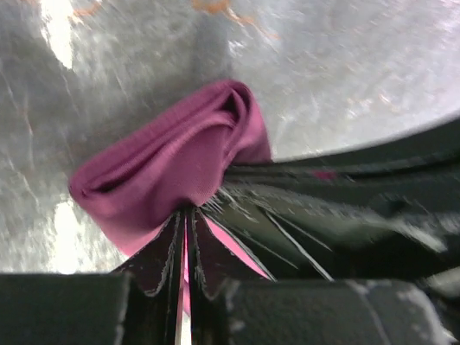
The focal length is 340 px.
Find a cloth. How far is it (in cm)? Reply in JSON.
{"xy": [169, 165], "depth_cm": 13.0}
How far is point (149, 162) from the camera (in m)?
0.127
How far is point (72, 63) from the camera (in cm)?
10.3
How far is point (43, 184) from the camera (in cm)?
12.1
